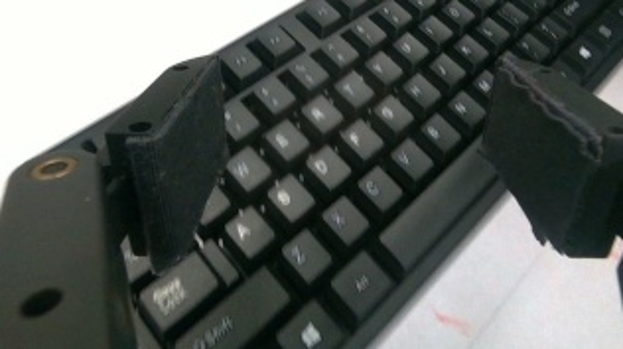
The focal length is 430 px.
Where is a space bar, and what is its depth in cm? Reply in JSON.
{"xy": [456, 190], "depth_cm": 16.8}
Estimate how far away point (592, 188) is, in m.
0.08
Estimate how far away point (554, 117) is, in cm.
8.5
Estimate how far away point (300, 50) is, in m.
0.19
